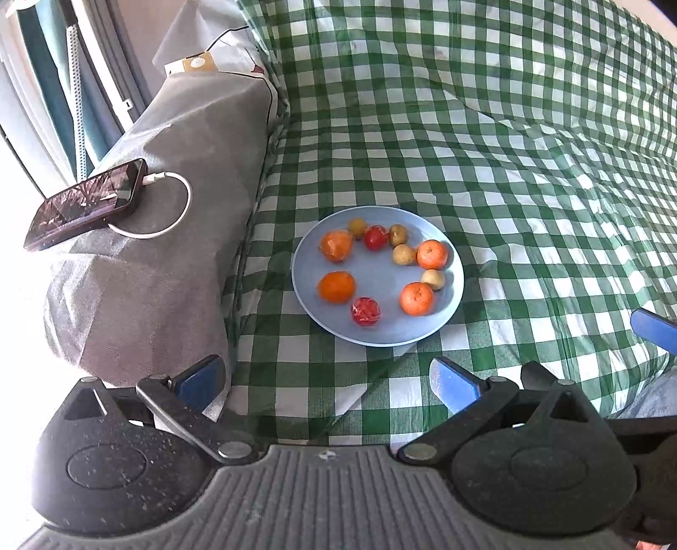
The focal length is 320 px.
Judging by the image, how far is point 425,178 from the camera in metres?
0.466

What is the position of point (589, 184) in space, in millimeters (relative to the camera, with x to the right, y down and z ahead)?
(491, -184, 425)

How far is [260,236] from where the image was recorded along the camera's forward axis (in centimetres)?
40.8

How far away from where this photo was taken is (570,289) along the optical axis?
33.2cm

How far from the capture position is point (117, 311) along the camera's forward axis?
0.658 ft

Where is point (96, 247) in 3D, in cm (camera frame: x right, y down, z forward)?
(-20.0, -3.0, 21.5)

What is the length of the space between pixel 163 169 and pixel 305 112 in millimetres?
401

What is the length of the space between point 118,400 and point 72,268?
197 mm

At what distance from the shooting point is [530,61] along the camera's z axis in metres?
0.455

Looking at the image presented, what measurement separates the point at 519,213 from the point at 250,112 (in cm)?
43.3

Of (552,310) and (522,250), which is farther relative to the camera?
(522,250)

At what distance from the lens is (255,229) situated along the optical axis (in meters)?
0.414

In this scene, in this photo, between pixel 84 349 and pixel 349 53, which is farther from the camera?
pixel 349 53

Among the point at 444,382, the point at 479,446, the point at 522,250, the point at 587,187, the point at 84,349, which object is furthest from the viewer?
the point at 587,187

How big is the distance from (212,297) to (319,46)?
530 mm

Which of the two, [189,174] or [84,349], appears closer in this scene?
[84,349]

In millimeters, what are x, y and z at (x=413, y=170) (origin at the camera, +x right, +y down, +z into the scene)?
(135, -179, 475)

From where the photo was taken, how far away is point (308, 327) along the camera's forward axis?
0.331m

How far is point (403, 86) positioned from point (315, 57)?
0.609ft

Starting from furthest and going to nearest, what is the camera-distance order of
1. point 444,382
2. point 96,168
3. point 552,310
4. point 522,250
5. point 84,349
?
point 522,250 > point 552,310 > point 96,168 > point 84,349 > point 444,382

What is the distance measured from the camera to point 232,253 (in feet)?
1.135

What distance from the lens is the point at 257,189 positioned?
44.3 centimetres

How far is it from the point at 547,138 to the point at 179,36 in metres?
0.803
